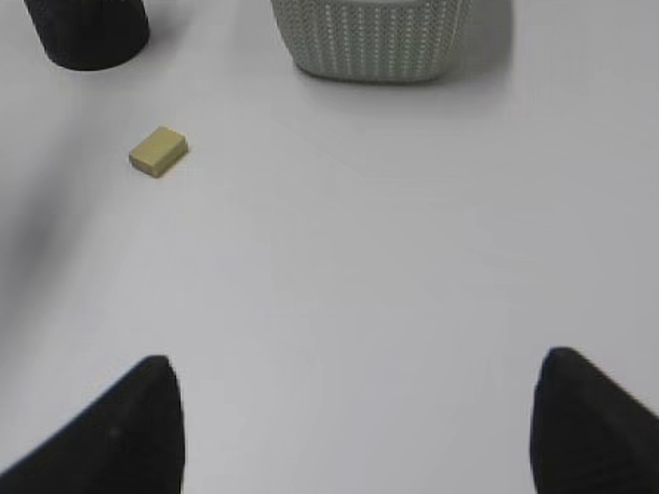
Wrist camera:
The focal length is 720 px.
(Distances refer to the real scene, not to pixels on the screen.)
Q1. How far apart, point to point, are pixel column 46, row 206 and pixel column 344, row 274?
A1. 7.6in

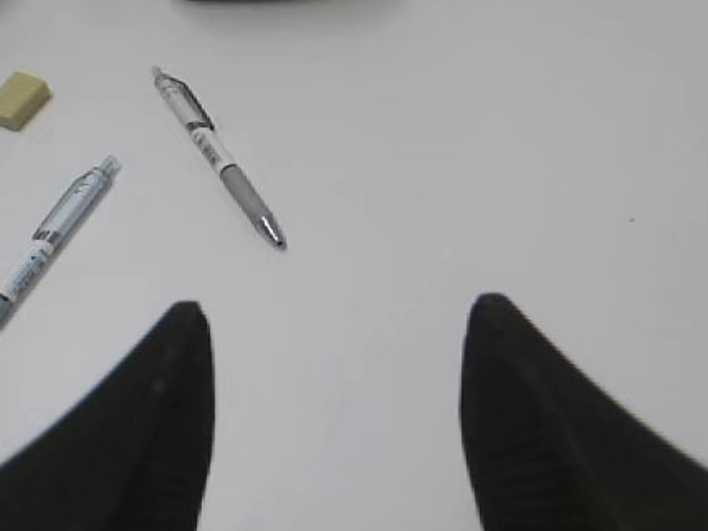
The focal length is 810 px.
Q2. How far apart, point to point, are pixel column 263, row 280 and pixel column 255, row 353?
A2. 1.5in

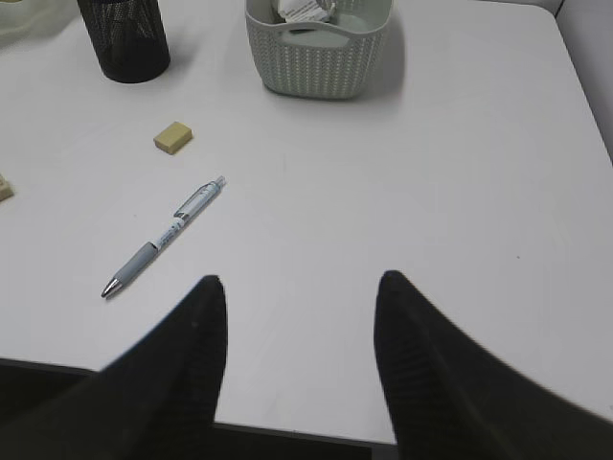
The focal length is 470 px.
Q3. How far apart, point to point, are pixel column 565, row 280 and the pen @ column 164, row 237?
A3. 13.2in

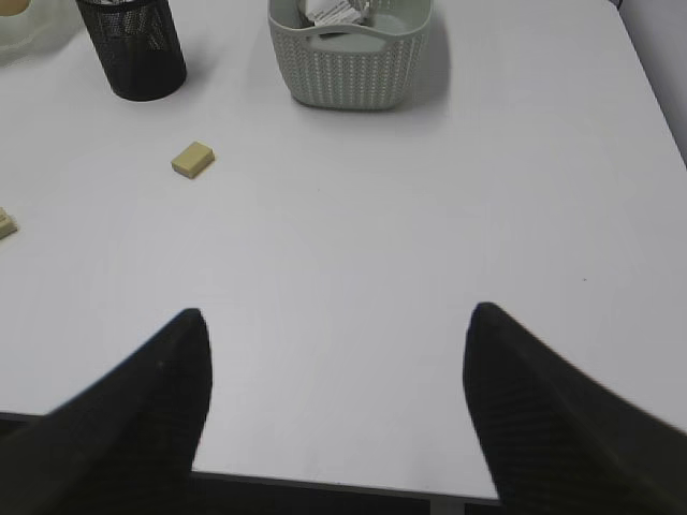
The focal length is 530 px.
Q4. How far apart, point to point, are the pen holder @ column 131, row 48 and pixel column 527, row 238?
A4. 15.5in

